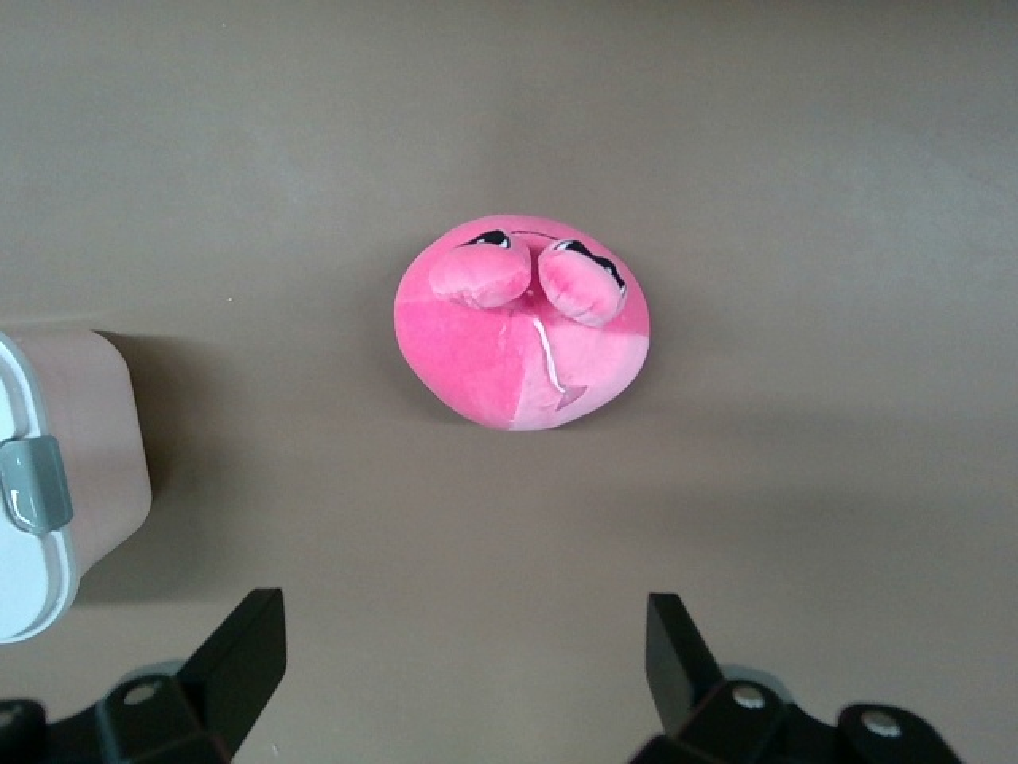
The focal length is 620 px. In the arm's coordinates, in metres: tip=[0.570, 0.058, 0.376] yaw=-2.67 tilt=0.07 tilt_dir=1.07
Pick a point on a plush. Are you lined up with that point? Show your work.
Plush: at (525, 322)
Going straight down, the gripper lands at: (514, 414)
Error right in the picture ≈ 0.009 m
Error up in the picture ≈ 0.063 m
Picture right, in the arm's axes = (cos(yaw), sin(yaw)) = (cos(-2.67), sin(-2.67)) = (-0.891, -0.454)
Picture up, in the arm's axes = (-sin(yaw), cos(yaw)) = (0.454, -0.891)
Move = error right × picture right + error up × picture up = 0.009 × (-0.891, -0.454) + 0.063 × (0.454, -0.891) = (0.021, -0.060) m
Goal = tip + move = (0.570, 0.058) + (0.021, -0.060) = (0.591, -0.002) m
Length of the move = √(0.021² + (-0.060)²) = 0.064 m
Lined up (within 0.02 m)? 0.064 ≥ 0.02, so no
